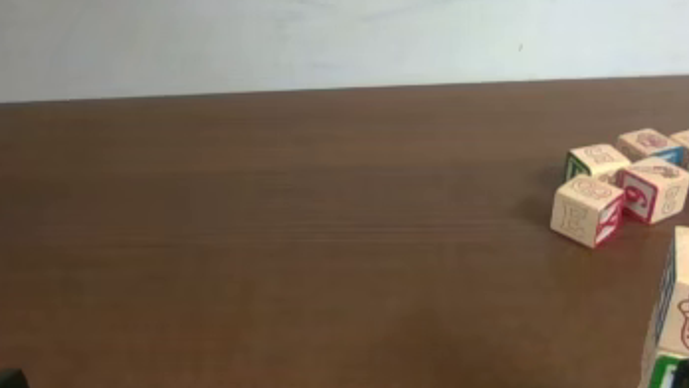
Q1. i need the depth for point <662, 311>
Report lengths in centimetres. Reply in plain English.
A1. Point <662, 311> sits 20.2cm from the camera.

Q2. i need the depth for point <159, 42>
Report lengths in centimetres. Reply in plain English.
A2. Point <159, 42> sits 60.5cm from the camera.

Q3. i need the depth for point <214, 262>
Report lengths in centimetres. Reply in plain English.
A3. Point <214, 262> sits 40.2cm from the camera.

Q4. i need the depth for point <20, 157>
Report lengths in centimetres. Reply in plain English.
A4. Point <20, 157> sits 53.6cm from the camera.

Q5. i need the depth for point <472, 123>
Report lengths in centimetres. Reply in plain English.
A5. Point <472, 123> sits 54.8cm from the camera.

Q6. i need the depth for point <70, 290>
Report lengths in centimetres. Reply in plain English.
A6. Point <70, 290> sits 38.7cm from the camera.

